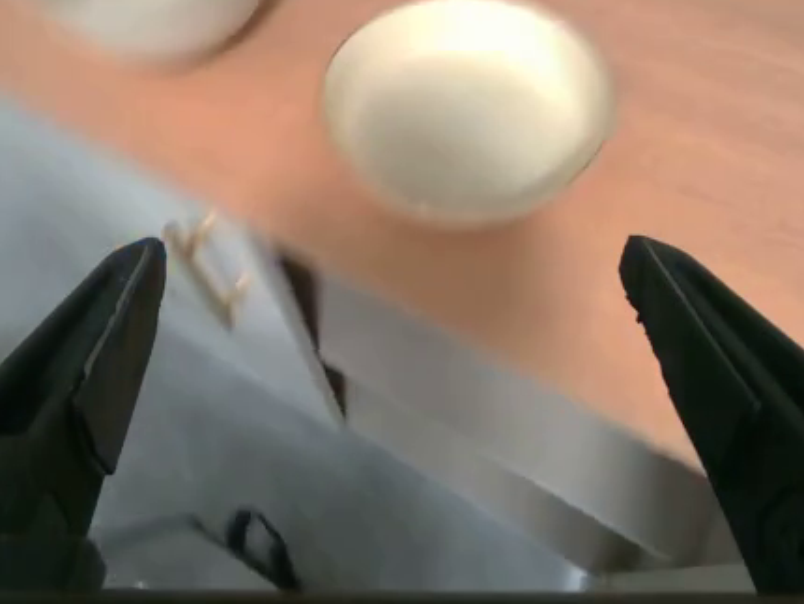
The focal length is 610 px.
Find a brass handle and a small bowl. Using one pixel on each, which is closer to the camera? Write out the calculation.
Brass handle: pixel (187, 245), depth ≈ 44.2 cm
Small bowl: pixel (470, 86), depth ≈ 33.8 cm
Compare the depths: 33.8 < 44.2
Closer to the camera: small bowl
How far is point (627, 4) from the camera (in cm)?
35.0
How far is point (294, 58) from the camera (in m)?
0.367
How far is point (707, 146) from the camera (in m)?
0.304
